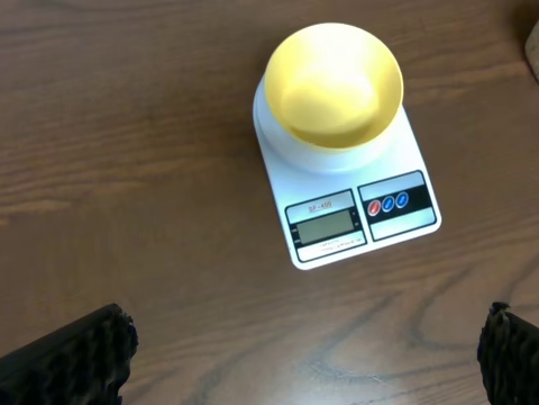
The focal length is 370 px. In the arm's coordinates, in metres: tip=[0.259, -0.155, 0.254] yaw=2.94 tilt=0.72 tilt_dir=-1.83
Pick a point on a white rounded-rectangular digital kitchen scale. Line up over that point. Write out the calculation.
White rounded-rectangular digital kitchen scale: pixel (330, 214)
Where the gripper would land: (295, 308)
Gap right in the picture: about 0.032 m
Gap up in the picture: about 0.086 m
Picture right, in the arm's axes = (cos(yaw), sin(yaw)) = (cos(2.94), sin(2.94)) = (-0.980, 0.200)
Picture up, in the arm's axes = (-sin(yaw), cos(yaw)) = (-0.200, -0.980)
Move = gap right * picture right + gap up * picture up = 0.032 * (-0.980, 0.200) + 0.086 * (-0.200, -0.980) = (-0.049, -0.078) m
Target = tip + move = (0.259, -0.155) + (-0.049, -0.078) = (0.210, -0.233) m
Length of the move = sqrt((-0.049)^2 + (-0.078)^2) = 0.092 m
Lined up before moving (within 0.02 m)? 0.092 >= 0.02, so no
